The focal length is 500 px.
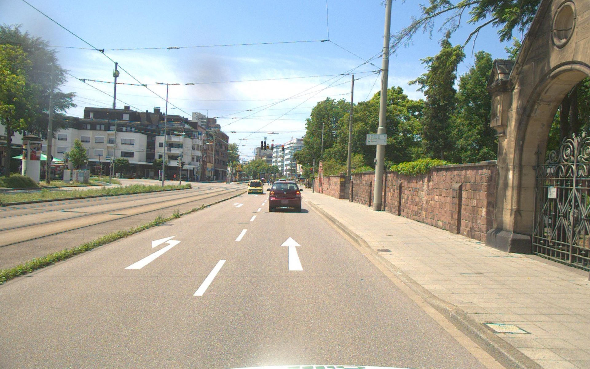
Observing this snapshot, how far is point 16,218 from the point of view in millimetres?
15756

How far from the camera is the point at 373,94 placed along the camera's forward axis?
71968 millimetres

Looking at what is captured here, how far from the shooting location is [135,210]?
2137 cm

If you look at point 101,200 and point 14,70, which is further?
point 14,70

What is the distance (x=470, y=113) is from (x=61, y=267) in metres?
52.9

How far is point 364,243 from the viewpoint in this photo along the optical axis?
1181 cm

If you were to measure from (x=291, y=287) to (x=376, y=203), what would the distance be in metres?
18.0

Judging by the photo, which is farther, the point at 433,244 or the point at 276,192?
the point at 276,192

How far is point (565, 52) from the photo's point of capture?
9.13 metres

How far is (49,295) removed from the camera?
6632 millimetres

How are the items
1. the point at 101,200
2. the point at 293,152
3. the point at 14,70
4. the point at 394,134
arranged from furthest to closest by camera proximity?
the point at 293,152 → the point at 394,134 → the point at 14,70 → the point at 101,200

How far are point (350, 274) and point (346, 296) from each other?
1.62 metres

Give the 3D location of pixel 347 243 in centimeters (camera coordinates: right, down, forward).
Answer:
(116, 145, 1216)

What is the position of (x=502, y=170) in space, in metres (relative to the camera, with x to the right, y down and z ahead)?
(4.70, -0.24, 11.53)

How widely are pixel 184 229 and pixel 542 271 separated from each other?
32.7 ft

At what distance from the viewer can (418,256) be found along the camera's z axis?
9862 mm

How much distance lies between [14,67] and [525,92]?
41624 millimetres

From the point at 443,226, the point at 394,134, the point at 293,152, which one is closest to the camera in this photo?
the point at 443,226

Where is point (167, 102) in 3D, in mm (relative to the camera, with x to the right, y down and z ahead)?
(-13374, -7579, 49962)

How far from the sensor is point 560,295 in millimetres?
6645

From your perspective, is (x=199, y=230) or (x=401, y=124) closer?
(x=199, y=230)

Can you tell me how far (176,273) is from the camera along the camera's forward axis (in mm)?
8144

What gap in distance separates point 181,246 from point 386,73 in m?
16.5
